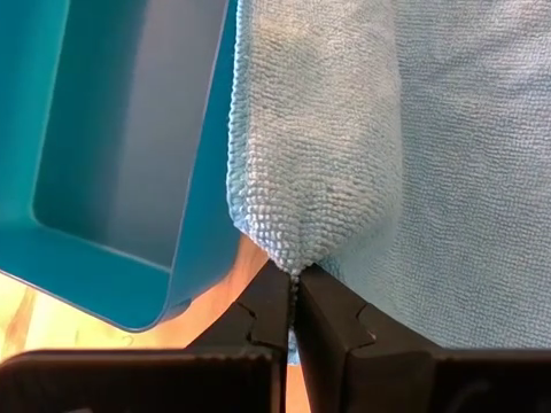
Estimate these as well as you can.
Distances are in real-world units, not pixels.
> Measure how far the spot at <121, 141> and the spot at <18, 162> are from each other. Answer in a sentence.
The straight-line distance between the spot at <121, 141> and the spot at <18, 162> is 0.082 meters.
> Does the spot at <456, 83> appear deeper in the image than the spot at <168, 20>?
no
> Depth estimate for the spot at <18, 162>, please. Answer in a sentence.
The camera is separated from the spot at <18, 162> by 0.254 meters.
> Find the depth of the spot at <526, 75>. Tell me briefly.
The spot at <526, 75> is at a depth of 0.159 meters.
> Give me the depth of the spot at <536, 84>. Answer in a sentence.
In camera coordinates, the spot at <536, 84> has a depth of 0.158 meters.
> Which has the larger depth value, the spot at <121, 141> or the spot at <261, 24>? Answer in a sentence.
Between the spot at <261, 24> and the spot at <121, 141>, the one that lies farther from the camera is the spot at <121, 141>.
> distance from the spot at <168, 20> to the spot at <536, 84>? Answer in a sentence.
The straight-line distance between the spot at <168, 20> and the spot at <536, 84> is 0.202 meters.
